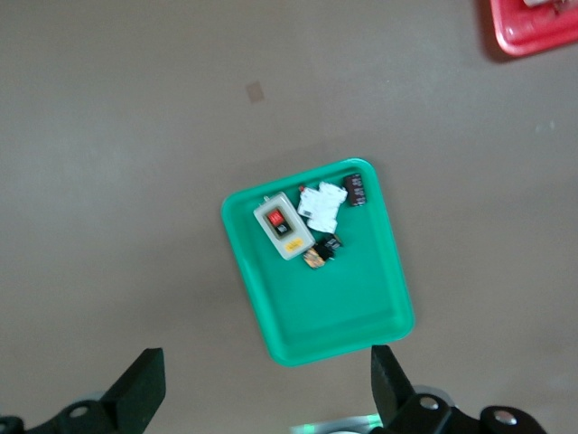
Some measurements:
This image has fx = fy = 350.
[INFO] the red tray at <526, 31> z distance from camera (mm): 530
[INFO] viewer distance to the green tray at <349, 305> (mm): 636
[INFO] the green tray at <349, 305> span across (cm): 26
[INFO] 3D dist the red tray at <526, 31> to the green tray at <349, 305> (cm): 52
